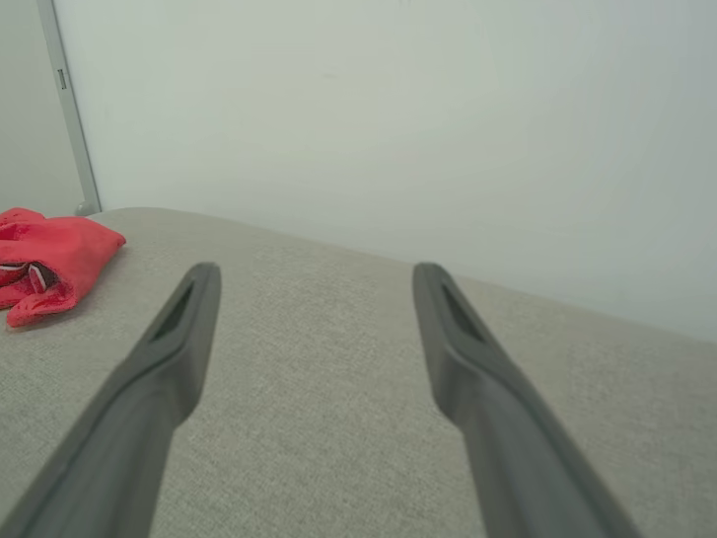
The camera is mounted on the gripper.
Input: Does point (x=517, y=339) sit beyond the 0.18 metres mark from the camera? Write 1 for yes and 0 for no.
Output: 1
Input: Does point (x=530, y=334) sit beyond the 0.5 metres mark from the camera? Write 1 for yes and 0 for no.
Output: 0
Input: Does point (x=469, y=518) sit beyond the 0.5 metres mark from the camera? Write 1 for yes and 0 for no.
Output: 0
